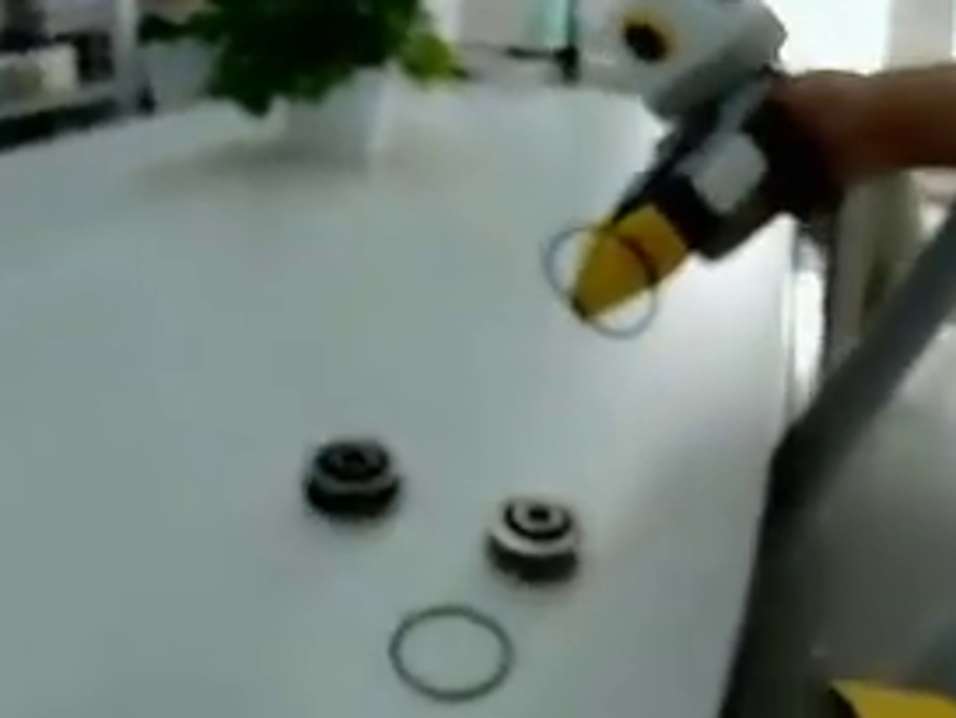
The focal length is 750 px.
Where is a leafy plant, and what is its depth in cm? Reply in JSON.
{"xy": [288, 26], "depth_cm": 85.8}
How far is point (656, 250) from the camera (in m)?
0.271
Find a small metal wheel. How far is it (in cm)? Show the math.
Position in the image: (541, 534)
Edge pixels: (488, 541), (579, 541)
Span in pixels = 579 - 488 = 91 px
Real span ≈ 3.7 cm
Depth = focal length × real span / span in pixels = 750 × 3.7 / 91 = 30.5 cm
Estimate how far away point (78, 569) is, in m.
0.288
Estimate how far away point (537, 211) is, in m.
0.776
